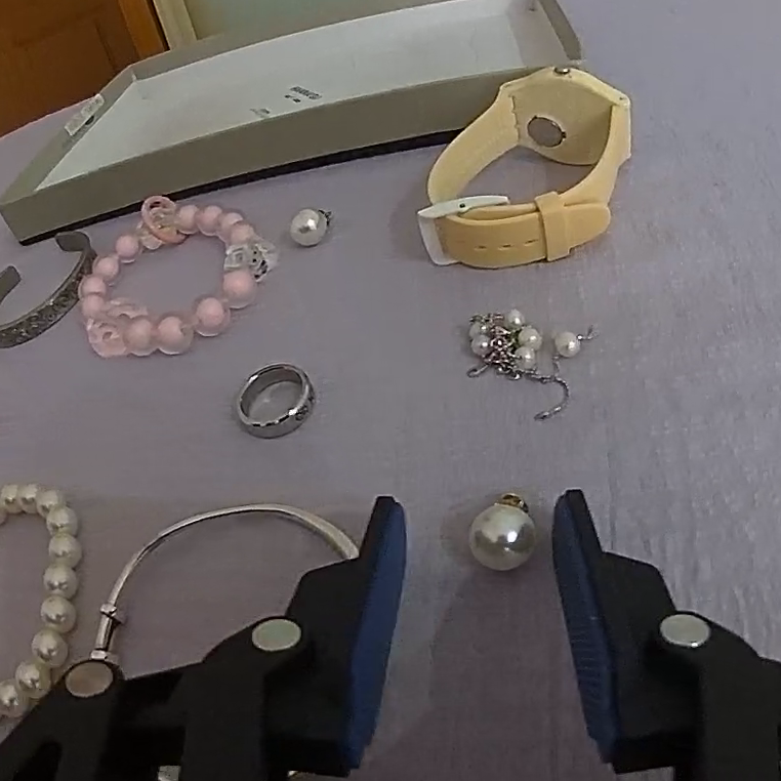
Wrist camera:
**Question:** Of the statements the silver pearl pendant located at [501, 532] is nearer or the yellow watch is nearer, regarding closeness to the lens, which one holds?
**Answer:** The silver pearl pendant is nearer

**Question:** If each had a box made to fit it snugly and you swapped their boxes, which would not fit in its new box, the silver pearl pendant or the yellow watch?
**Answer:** The yellow watch

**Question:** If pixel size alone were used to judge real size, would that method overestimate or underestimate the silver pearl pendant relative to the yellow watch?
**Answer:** Overestimate

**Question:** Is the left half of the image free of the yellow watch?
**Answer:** Yes

